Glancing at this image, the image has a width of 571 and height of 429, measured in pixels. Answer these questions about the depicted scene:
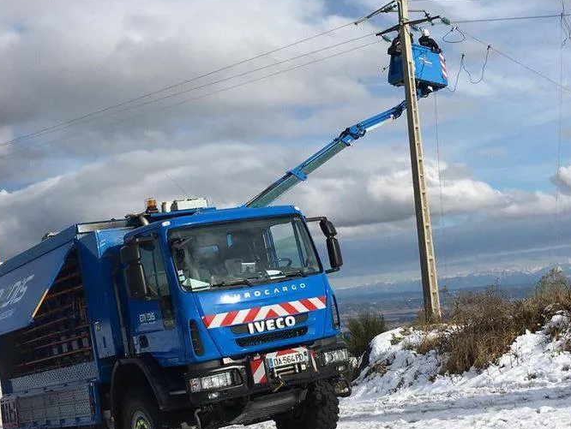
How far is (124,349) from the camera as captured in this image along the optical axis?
9695 mm

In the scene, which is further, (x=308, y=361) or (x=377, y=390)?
(x=377, y=390)

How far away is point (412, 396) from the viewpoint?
44.2 feet

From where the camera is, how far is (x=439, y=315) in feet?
59.0

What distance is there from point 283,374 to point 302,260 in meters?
1.42

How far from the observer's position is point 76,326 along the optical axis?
421 inches

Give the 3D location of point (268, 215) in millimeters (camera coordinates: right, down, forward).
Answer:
(-202, 11, 9542)

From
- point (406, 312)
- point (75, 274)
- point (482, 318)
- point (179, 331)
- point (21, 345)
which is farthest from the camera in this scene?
point (406, 312)

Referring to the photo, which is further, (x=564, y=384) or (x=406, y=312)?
(x=406, y=312)

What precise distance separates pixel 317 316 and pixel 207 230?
1626 millimetres

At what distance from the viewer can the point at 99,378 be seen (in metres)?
9.93

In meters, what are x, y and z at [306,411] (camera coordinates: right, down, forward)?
(0.26, 2.48, 9.89)

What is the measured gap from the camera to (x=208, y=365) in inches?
335

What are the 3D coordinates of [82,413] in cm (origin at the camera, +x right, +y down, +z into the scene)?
(-264, 259, 1027)

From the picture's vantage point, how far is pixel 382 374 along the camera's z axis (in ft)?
51.3

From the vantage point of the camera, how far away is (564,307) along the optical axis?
46.9ft

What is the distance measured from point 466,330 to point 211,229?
7.44 meters

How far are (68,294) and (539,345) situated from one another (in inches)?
316

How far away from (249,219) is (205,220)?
56 cm

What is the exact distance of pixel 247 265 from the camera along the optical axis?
357 inches

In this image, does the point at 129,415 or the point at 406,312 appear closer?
the point at 129,415

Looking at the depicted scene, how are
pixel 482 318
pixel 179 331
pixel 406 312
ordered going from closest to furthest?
pixel 179 331 → pixel 482 318 → pixel 406 312

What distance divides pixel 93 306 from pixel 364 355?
8.31 metres
